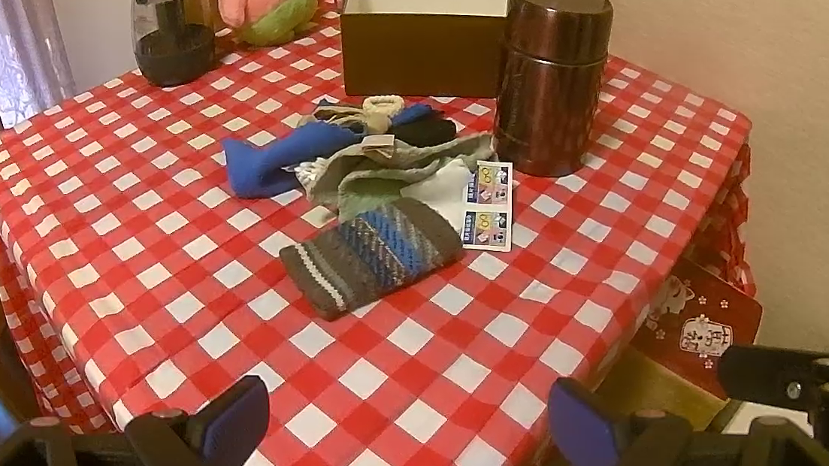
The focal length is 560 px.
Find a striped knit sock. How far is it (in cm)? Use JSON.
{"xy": [373, 258], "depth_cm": 47.5}
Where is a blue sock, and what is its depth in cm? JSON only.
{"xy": [275, 161], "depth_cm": 55.2}
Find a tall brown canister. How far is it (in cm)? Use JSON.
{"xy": [549, 78], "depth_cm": 52.2}
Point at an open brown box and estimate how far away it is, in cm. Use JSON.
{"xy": [425, 40], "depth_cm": 66.6}
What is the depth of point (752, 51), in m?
0.679
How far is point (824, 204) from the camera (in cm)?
70.5
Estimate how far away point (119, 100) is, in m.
0.729
